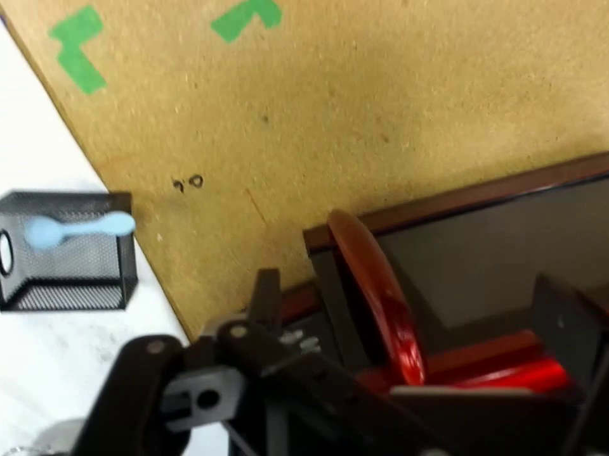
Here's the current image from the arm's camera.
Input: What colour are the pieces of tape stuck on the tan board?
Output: The pieces of tape are green.
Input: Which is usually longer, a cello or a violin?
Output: A cello.
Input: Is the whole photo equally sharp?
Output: No, it is somewhat soft, and the gripper close to the camera looks blurry.
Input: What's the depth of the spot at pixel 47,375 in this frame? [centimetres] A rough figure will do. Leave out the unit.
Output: 52
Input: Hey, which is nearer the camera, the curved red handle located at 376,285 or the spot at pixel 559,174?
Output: curved red handle located at 376,285
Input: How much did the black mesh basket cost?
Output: Can't tell from the photo.
